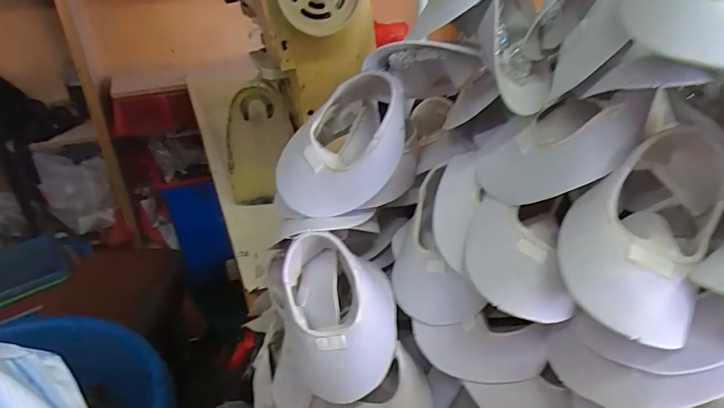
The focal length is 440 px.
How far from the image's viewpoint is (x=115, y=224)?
1786 millimetres

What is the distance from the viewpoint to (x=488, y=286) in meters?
0.359

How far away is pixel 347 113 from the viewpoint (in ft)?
1.626

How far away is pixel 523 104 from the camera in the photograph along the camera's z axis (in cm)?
37.1

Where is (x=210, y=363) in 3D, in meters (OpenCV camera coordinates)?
(-0.427, 0.449, 1.249)

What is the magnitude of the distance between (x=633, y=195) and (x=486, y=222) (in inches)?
5.44

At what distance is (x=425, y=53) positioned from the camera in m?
0.377

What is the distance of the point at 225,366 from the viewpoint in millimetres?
1254

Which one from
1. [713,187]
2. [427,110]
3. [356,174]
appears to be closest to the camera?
[713,187]

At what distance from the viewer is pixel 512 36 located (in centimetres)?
37.6

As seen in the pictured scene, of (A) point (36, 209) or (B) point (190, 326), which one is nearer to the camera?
(B) point (190, 326)

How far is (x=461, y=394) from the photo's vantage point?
1.470ft

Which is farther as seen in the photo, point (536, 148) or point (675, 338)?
point (536, 148)

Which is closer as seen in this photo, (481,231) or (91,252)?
(481,231)

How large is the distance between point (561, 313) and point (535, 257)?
45 mm

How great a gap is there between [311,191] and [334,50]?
0.277 metres

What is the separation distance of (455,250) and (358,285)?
94mm

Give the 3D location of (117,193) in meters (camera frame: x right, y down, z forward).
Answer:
(-0.992, -0.041, 1.793)

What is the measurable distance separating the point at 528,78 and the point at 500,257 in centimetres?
16.0

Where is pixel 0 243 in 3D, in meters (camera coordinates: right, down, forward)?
(-1.366, 0.150, 1.673)

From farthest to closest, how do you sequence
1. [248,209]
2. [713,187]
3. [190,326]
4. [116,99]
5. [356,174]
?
1. [116,99]
2. [190,326]
3. [248,209]
4. [356,174]
5. [713,187]

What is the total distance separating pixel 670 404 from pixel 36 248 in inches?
78.98

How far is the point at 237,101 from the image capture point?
2.338 ft
